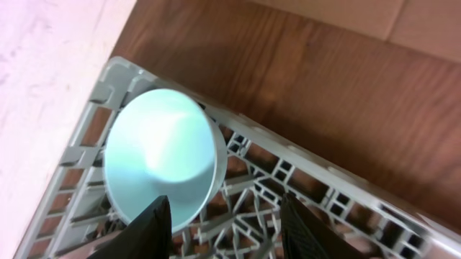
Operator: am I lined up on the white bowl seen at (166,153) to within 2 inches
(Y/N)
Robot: N
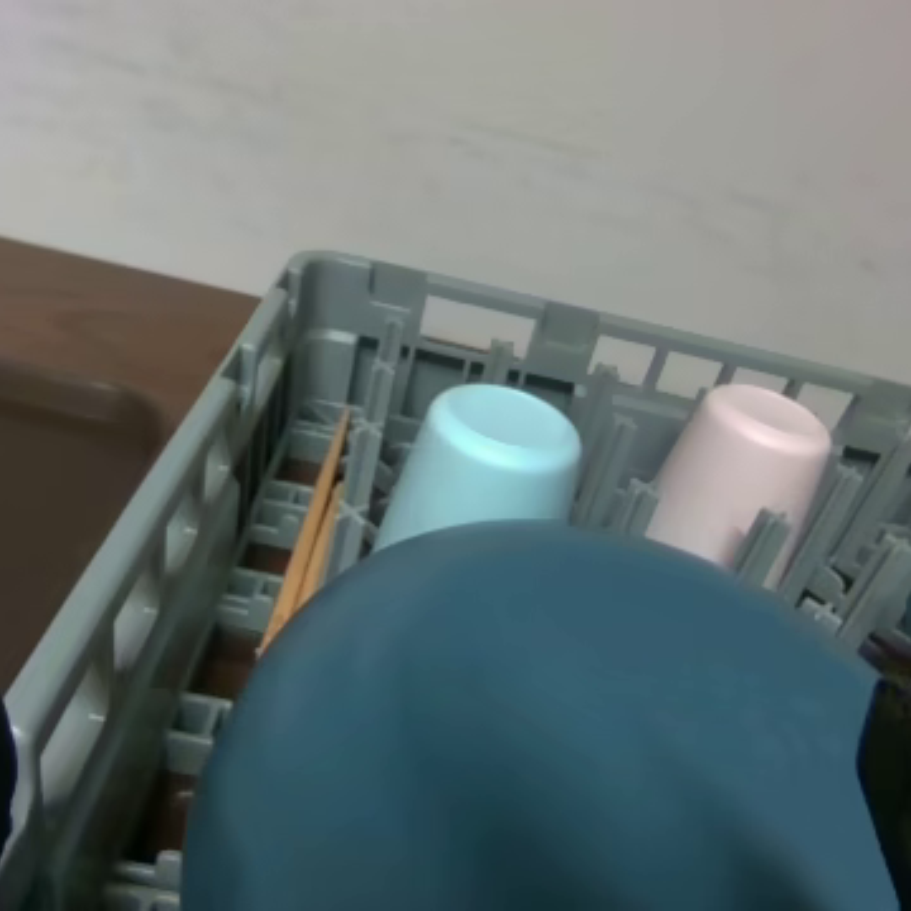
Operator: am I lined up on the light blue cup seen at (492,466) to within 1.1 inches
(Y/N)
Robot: N
